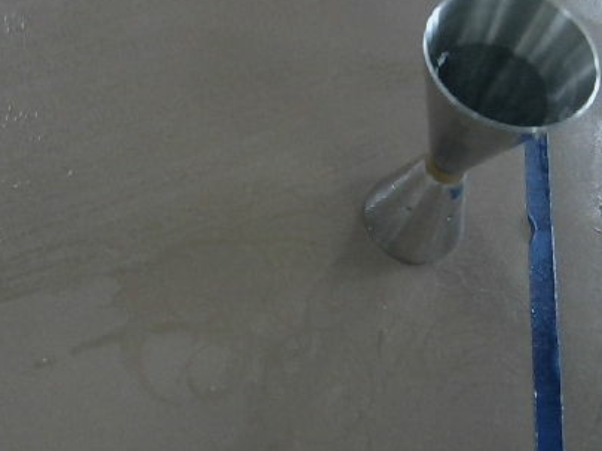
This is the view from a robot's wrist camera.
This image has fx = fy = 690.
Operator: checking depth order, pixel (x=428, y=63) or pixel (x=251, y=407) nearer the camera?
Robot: Pixel (x=428, y=63)
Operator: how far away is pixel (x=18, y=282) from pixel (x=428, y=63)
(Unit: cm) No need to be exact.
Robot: 17cm
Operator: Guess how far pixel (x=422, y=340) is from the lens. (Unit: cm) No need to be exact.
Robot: 27cm
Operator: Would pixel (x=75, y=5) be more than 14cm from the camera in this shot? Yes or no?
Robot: Yes
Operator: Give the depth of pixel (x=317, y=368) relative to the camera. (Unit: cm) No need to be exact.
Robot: 26cm
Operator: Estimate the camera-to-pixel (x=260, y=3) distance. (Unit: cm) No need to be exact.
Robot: 32cm
